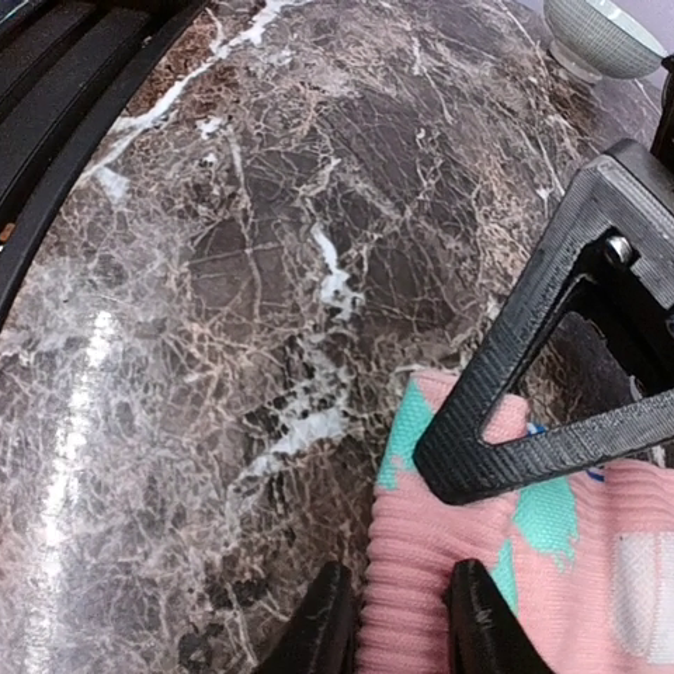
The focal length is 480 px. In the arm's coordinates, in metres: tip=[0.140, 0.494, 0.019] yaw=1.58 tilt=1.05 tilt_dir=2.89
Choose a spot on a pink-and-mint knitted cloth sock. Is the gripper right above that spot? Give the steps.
Pink-and-mint knitted cloth sock: at (625, 562)
Where the gripper would land: (403, 581)
Gap right in the image: about 0.072 m
Gap up in the image: about 0.002 m
Image right, in the arm's axes = (cos(yaw), sin(yaw)) = (cos(1.58), sin(1.58)) = (-0.009, 1.000)
Image up, in the arm's axes = (-sin(yaw), cos(yaw)) = (-1.000, -0.009)
Move = gap right * image right + gap up * image up = 0.072 * (-0.009, 1.000) + 0.002 * (-1.000, -0.009) = (-0.003, 0.072) m
Goal = tip + move = (0.140, 0.494) + (-0.003, 0.072) = (0.137, 0.566) m
Length of the move = sqrt((-0.003)^2 + 0.072^2) = 0.072 m
Lined up (within 0.02 m)? 0.072 >= 0.02, so no
